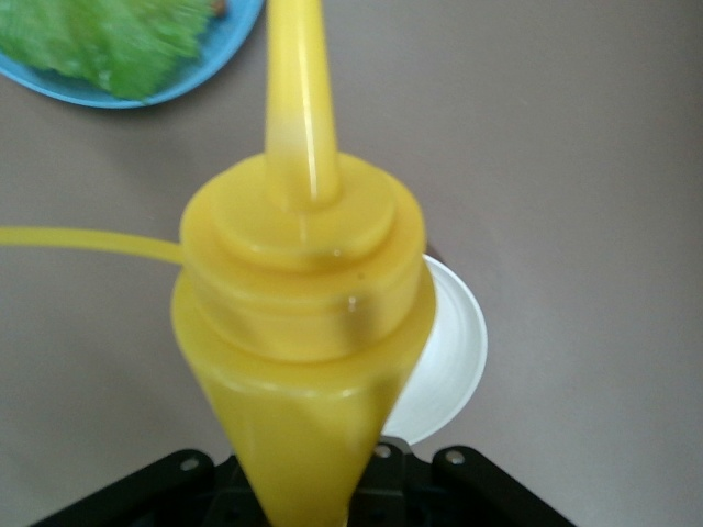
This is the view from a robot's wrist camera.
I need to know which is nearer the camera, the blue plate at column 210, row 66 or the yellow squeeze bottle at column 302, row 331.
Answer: The yellow squeeze bottle is closer.
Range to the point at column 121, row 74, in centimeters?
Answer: That's 25.5 centimeters.
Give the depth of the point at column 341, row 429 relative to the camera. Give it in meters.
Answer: It's roughly 0.094 meters from the lens.
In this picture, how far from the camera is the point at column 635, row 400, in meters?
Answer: It's roughly 0.410 meters from the lens.
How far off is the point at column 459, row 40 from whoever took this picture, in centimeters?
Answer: Its depth is about 28.4 centimeters.
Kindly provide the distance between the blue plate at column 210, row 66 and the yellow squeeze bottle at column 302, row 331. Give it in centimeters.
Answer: That's roughly 22.8 centimeters.
